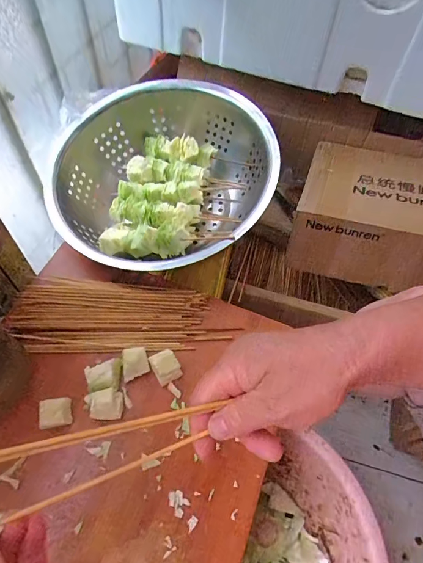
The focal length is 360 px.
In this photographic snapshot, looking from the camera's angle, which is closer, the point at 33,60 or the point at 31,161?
the point at 33,60

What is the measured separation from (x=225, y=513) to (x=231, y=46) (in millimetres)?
921

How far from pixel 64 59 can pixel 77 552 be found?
674 mm

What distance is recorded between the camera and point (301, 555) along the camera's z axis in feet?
1.801

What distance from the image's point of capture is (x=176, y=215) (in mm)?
559

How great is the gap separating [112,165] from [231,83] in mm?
252

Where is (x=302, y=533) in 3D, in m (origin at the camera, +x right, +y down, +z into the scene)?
(0.147, 0.410, 0.584)

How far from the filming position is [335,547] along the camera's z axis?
532mm

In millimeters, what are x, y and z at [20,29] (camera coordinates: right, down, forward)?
(-258, -340, 485)

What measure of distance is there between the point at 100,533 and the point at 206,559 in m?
0.113

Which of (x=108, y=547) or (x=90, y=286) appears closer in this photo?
(x=108, y=547)

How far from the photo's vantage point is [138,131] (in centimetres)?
65.5

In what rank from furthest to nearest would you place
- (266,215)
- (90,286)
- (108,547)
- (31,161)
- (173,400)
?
(266,215) > (31,161) > (90,286) > (173,400) > (108,547)

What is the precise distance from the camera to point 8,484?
0.387 meters

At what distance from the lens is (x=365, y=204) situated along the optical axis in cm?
56.9

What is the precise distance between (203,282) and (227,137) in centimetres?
26.0

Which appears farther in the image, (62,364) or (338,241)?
(338,241)

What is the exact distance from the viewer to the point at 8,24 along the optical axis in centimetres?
46.4

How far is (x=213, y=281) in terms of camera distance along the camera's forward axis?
24.02 inches

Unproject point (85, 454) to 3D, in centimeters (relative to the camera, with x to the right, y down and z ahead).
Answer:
(-14.4, 19.8, 41.1)

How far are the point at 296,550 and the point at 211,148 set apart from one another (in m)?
0.663

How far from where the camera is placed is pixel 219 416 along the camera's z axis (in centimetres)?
25.1

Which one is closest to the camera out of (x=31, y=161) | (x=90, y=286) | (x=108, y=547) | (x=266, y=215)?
(x=108, y=547)
